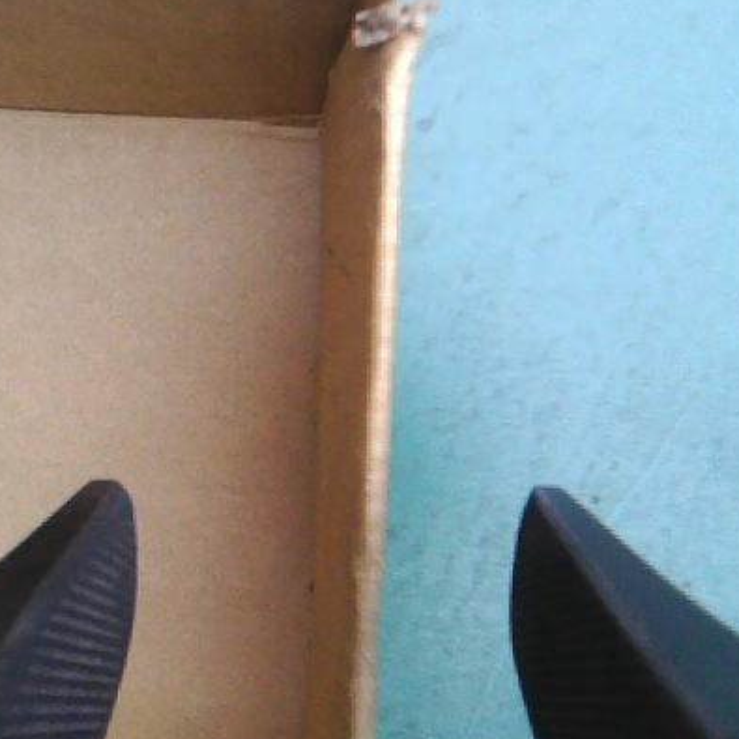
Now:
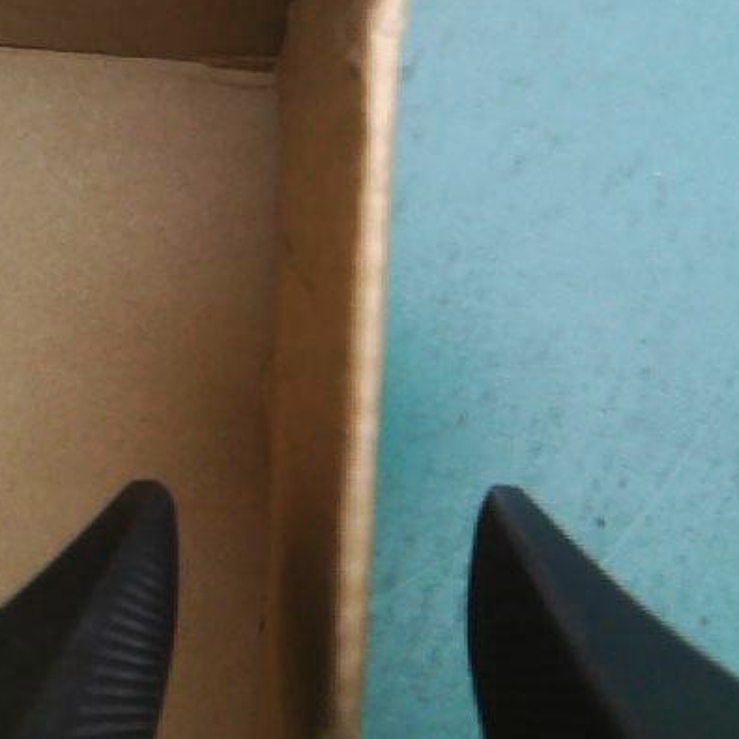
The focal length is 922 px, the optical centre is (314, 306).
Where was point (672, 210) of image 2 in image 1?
[653, 234]
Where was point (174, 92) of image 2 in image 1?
[235, 146]
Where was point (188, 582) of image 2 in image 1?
[251, 549]
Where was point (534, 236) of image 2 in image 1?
[535, 258]
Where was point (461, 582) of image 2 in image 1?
[477, 551]
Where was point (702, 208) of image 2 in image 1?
[679, 232]
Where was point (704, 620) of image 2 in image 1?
[688, 582]
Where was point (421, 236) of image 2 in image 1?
[441, 260]
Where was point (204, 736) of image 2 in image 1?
[267, 675]
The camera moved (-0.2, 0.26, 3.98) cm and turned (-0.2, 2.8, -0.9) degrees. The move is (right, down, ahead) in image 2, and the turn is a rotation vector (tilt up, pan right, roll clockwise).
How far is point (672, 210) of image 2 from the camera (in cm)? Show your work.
In image 1: (653, 234)
Lens distortion: small
Corrected for the turn = (653, 234) rotated by (0.2, -2.8, 0.9) degrees = (604, 237)
Shift in x = 604 - 672 = -68 px
Pixels from centre = 604 - 314 = 290 px
Depth = (focal length * move right - pixels from centre * move ahead) / shift = (922 * (-0.2) - 290 * 3.98) / (-68) = (-184.4 - 1154.2) / (-68) = -1338.6 / (-68) = 19.7 cm
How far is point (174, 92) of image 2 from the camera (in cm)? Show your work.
In image 1: (235, 146)
Lens distortion: small
Corrected for the turn = (235, 146) rotated by (0.2, -2.8, 0.9) degrees = (192, 140)
Shift in y = 140 - 92 = 48 px
Pixels from centre = 140 - 306 = -166 px
Depth = (focal length * move down - pixels from centre * move ahead) / shift = (922 * 0.26 - (-166) * 3.98) / 48 = (239.72 - (-660.68)) / 48 = 900.4 / 48 = 18.8 cm
